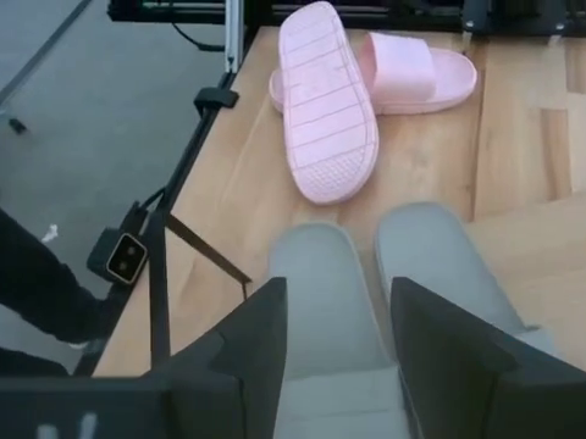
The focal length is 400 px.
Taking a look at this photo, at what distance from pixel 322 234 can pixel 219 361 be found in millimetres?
284

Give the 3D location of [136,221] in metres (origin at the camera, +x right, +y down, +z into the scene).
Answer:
(-0.171, 0.002, 0.437)

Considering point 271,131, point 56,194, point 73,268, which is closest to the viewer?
point 271,131

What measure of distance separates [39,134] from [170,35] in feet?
2.771

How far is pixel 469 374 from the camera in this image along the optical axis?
2.59 inches

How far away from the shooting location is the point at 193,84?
1.932 metres

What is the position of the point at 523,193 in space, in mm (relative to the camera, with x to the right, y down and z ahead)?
(244, -28, 408)

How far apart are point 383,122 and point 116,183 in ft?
4.867

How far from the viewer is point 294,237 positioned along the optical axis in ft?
1.128

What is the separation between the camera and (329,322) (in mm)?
302

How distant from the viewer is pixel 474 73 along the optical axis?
469mm

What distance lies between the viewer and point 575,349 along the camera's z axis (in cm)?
28.8

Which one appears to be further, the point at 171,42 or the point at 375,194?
the point at 171,42

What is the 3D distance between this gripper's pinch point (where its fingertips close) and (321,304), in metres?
0.208

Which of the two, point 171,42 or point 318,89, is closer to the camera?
point 318,89

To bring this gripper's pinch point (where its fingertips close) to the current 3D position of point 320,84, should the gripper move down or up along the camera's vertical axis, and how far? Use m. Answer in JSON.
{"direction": "up", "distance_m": 0.167}

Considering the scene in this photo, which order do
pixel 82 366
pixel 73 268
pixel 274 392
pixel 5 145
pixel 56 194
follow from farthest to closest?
pixel 5 145, pixel 56 194, pixel 73 268, pixel 82 366, pixel 274 392

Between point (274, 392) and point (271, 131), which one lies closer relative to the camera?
point (274, 392)

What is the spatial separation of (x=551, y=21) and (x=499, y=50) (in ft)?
0.218

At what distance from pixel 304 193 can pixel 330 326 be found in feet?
0.549

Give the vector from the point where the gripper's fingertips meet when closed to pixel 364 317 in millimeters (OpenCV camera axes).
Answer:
(40, 56, 192)

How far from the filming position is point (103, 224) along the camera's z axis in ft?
5.264

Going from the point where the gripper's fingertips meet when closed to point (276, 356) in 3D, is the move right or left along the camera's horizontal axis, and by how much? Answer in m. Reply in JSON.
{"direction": "left", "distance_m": 0.018}

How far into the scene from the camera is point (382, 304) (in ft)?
1.025

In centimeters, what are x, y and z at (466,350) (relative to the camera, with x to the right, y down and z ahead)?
(3.0, 2.2, 6.6)

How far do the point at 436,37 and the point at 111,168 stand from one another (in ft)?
5.114

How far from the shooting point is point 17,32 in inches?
98.11
